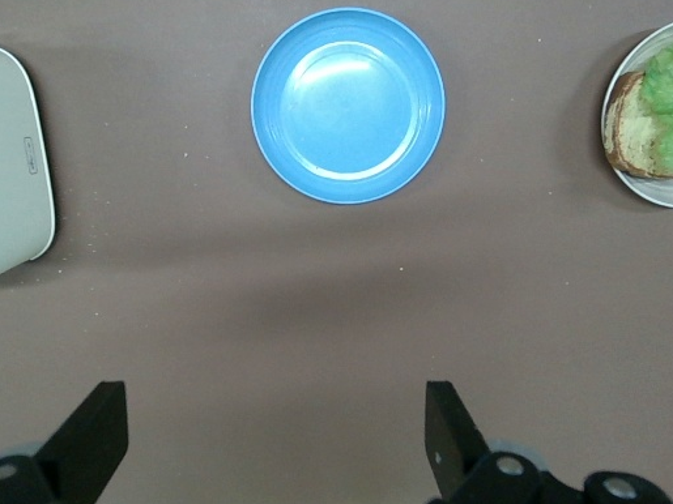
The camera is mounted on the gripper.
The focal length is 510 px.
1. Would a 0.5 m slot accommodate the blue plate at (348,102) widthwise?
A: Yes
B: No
A: Yes
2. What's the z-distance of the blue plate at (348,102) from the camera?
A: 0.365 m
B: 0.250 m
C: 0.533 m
C: 0.533 m
